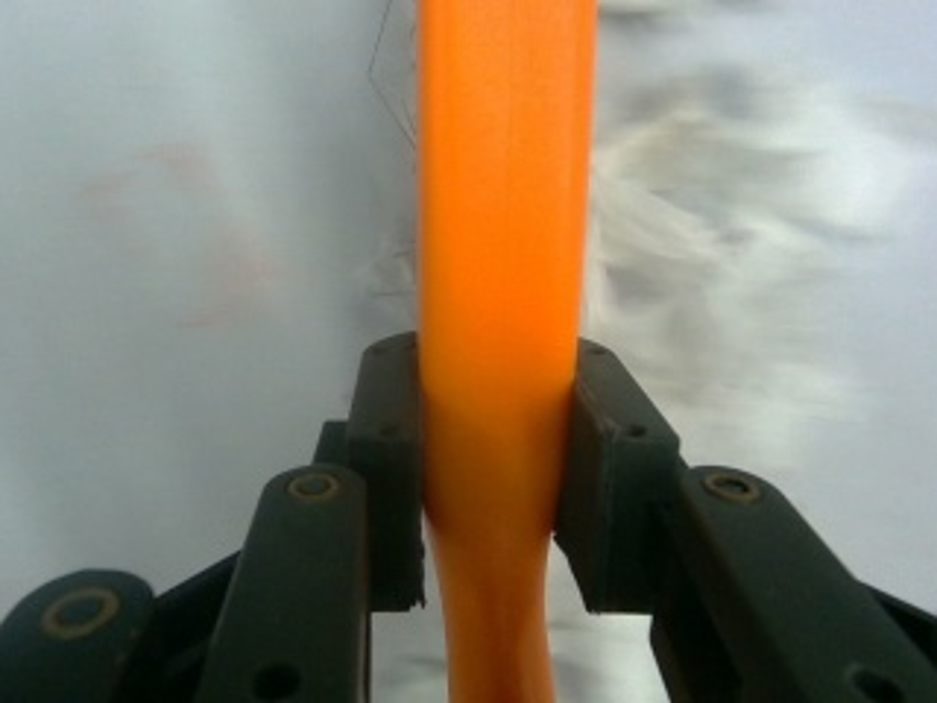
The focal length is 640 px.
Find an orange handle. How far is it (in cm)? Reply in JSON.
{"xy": [508, 51], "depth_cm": 7.6}
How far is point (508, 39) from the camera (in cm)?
7.6
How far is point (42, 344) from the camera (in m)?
0.157
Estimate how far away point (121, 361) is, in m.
0.157
